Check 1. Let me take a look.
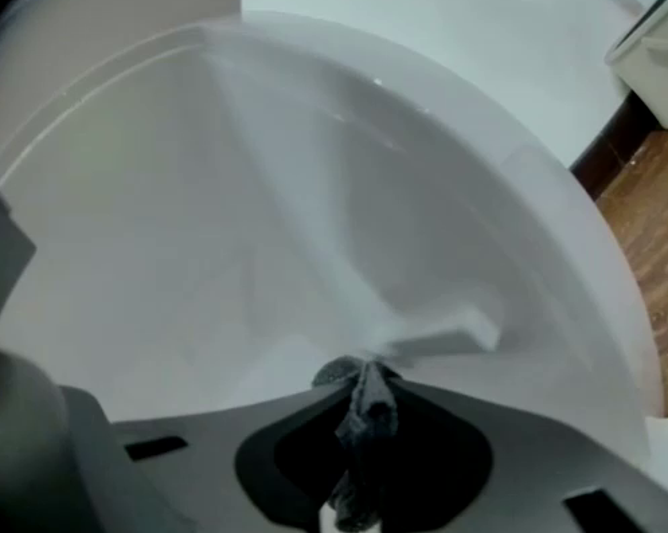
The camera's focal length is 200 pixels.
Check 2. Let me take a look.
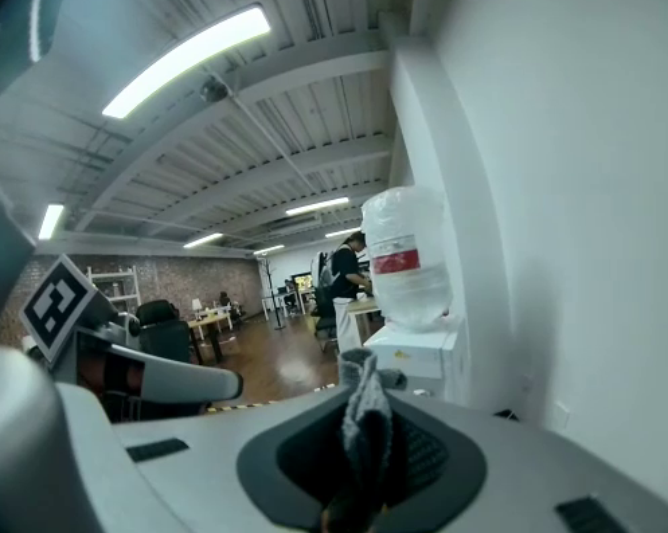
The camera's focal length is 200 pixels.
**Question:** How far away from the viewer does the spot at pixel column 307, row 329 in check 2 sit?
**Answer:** 386.5 centimetres.

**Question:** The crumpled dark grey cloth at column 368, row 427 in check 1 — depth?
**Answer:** 7.4 centimetres.

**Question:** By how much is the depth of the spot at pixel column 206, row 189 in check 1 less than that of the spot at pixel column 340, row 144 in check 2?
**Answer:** 265.6 centimetres.

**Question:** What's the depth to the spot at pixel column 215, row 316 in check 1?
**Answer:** 16.3 centimetres.

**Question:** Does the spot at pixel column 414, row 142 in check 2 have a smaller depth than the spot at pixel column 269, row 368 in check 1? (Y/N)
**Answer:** N.

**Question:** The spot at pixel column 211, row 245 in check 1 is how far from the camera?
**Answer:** 18.0 centimetres.

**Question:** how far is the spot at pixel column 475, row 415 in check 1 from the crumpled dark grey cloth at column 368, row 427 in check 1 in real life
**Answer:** 4.6 centimetres.

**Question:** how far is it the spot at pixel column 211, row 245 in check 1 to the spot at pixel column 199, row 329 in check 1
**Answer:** 7.5 centimetres.

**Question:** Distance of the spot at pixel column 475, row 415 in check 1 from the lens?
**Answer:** 5.1 centimetres.

